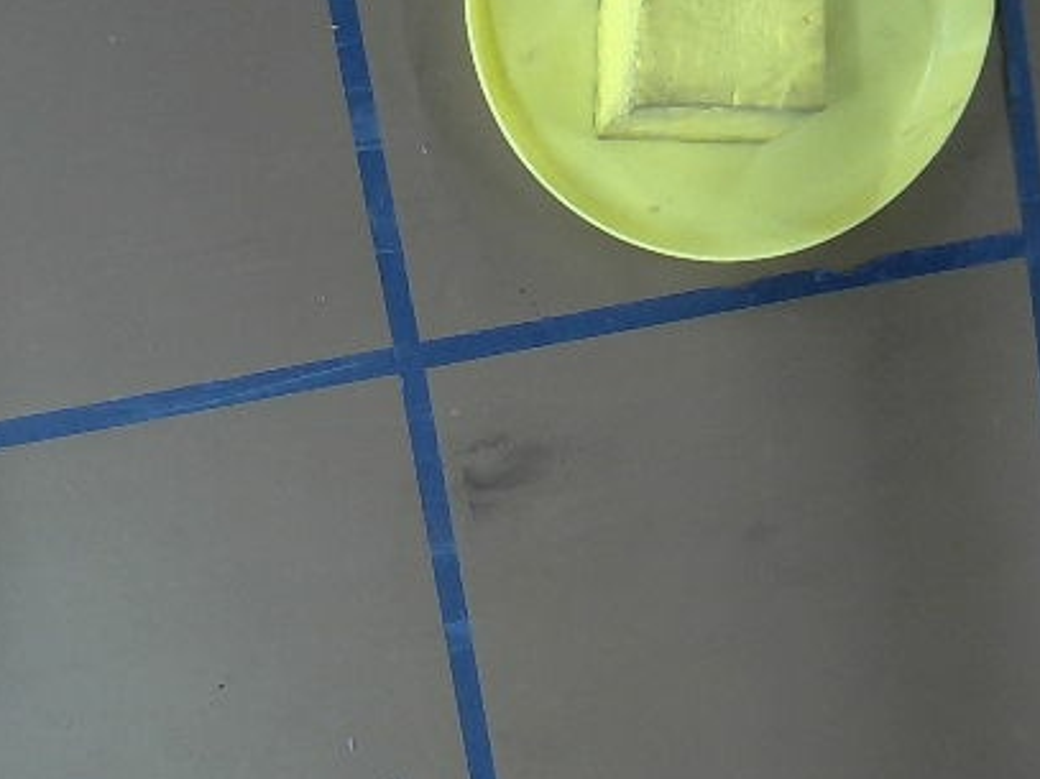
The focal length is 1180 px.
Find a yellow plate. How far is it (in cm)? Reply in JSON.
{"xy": [550, 118], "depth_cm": 42.7}
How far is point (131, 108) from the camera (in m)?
0.426
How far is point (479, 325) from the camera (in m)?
0.439
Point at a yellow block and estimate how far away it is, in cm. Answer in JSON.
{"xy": [721, 19], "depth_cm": 37.1}
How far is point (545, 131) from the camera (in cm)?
42.7
